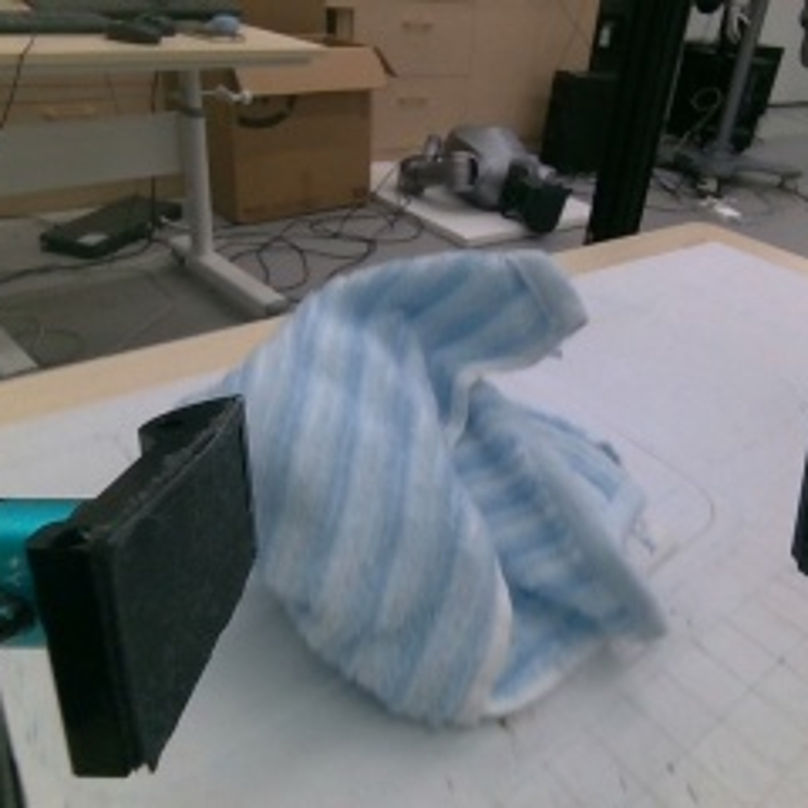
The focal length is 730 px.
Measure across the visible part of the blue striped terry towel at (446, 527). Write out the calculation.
Real size ≈ 16.2 cm
Edge pixels: (367, 270), (503, 711)
Apparent size = √((503 - 367)² + (711 - 270)²) = 461 px
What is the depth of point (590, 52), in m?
3.290
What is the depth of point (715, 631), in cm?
27.2
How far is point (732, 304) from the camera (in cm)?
53.9
